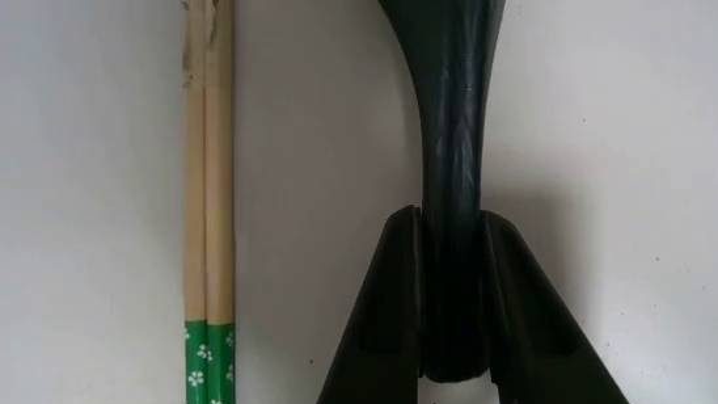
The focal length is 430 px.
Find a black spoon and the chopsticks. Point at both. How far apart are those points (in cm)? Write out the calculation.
Black spoon: pixel (447, 131), depth: about 10.5 cm
Chopsticks: pixel (207, 197), depth: about 11.5 cm
Difference in the image plane: about 6.6 cm
Depth difference = 11.5 - 10.5 = 1.0 cm
Straight-line distance = sqrt(difference in the image plane^2 + depth difference^2) = sqrt(6.6^2 + 1.0^2) = 6.7 cm
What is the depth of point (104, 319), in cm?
12.0
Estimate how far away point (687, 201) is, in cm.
12.6
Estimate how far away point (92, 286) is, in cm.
12.0
